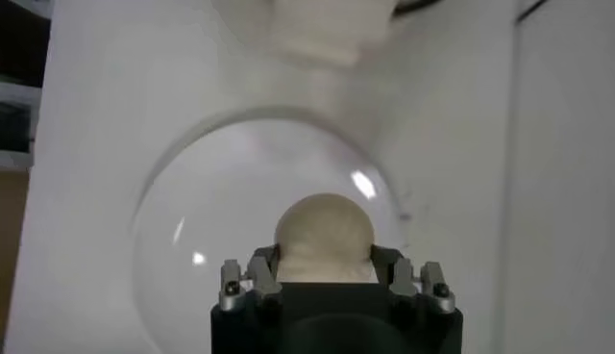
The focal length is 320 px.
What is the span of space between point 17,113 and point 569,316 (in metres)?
1.215

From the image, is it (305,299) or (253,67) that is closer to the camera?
(305,299)

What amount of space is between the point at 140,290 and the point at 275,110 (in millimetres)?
267

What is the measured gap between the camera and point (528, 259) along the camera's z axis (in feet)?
1.470

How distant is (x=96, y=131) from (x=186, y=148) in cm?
11.0

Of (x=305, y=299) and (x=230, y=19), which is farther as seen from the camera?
(x=230, y=19)

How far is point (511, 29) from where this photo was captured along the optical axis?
0.462m

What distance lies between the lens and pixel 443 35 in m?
0.444

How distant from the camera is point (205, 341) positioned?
375mm

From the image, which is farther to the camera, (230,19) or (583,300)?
(583,300)

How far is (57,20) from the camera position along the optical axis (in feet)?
1.176

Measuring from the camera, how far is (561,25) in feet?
1.537

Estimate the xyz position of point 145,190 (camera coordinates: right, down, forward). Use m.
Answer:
(-0.196, 0.015, 0.371)

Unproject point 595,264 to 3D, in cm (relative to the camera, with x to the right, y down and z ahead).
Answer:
(42.2, 12.7, 46.4)

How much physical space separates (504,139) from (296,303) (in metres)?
0.442

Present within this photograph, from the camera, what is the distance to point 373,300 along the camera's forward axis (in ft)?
0.500

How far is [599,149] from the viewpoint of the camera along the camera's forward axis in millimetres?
466

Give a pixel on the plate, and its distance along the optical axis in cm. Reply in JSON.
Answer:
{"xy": [240, 193], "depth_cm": 38.3}
